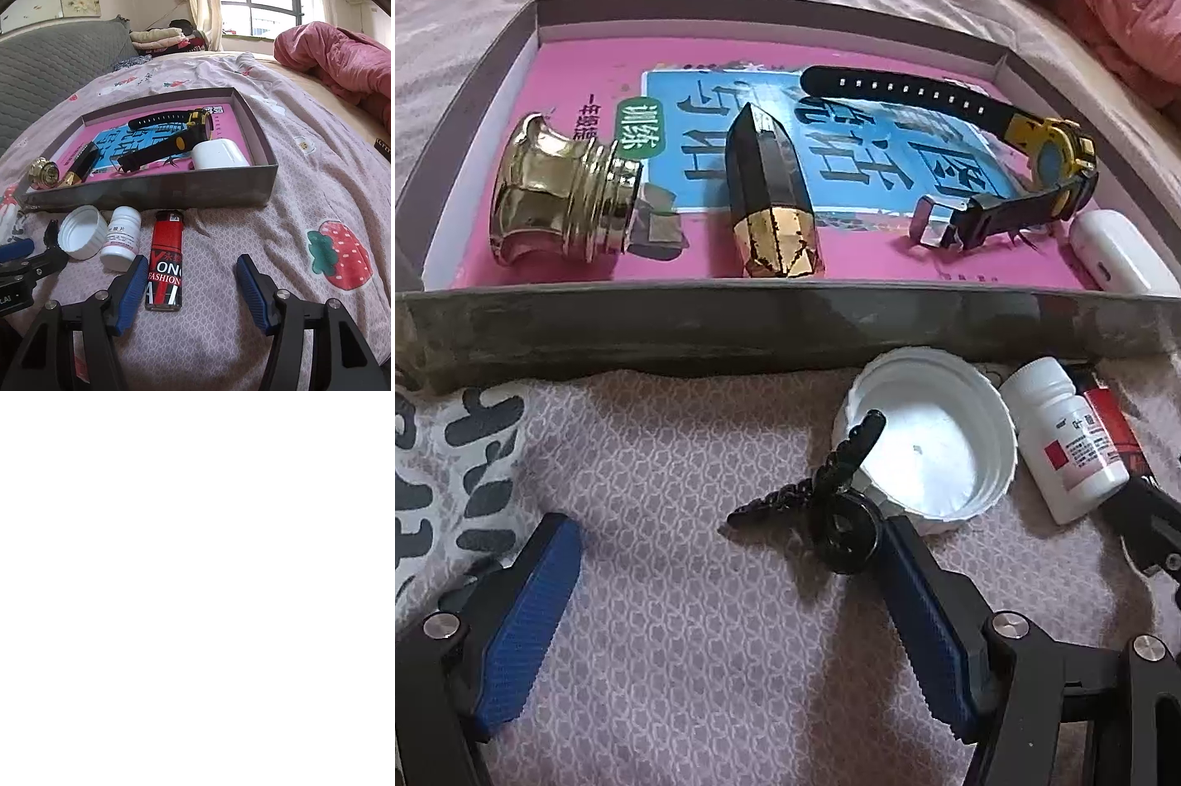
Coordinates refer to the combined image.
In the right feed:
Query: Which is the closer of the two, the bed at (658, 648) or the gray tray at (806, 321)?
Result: bed
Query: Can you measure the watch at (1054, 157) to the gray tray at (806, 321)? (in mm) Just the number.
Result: 160
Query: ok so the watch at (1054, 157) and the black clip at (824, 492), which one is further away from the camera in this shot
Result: watch
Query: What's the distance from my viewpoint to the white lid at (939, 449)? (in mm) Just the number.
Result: 133
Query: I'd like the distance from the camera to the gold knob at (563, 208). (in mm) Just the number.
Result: 108
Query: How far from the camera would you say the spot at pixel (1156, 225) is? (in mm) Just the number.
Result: 196
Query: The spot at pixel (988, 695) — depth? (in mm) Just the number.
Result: 66
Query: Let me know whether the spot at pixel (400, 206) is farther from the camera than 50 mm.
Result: Yep
